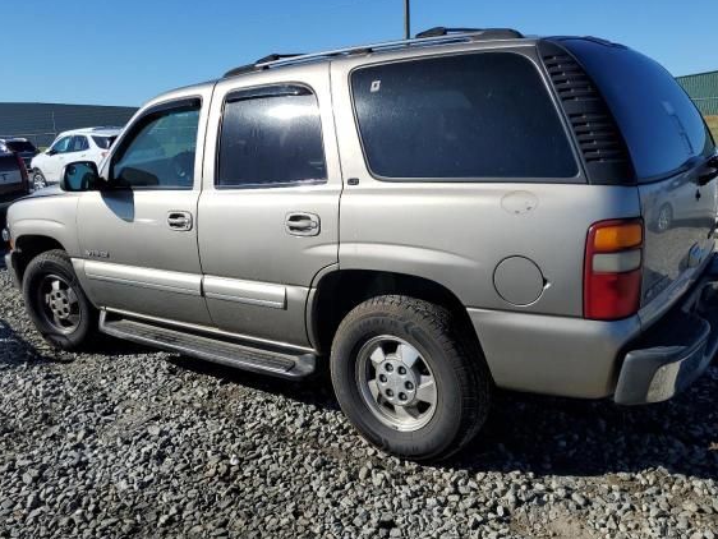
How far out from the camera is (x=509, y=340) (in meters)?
2.68

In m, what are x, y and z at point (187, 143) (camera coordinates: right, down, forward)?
(-1.08, -0.79, 3.90)

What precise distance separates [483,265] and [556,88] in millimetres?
788

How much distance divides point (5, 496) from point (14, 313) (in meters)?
3.55

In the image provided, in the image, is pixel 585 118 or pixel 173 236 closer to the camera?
pixel 585 118

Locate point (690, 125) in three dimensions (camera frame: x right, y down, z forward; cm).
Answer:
(177, -77, 330)

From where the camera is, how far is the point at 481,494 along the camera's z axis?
2845 mm

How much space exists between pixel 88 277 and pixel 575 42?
348 cm

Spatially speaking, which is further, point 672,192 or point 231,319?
point 231,319

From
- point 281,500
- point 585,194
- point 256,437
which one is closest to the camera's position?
point 585,194

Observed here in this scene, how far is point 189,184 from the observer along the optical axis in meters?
3.77

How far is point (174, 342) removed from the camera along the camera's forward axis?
3.92 m

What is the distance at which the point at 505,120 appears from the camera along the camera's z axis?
266cm

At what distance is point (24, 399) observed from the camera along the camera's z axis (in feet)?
13.2

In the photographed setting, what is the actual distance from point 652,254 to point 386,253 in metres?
1.14

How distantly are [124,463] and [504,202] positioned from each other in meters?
2.31

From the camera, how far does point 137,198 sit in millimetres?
3989

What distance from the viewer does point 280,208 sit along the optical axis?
3.28 metres

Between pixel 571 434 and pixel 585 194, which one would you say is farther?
pixel 571 434

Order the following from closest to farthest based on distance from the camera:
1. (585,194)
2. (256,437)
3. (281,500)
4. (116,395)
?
(585,194) < (281,500) < (256,437) < (116,395)

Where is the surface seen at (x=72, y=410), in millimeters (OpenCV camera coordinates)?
(-1761, 866, 3837)

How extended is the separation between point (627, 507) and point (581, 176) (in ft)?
4.72

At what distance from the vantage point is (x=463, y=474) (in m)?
3.00
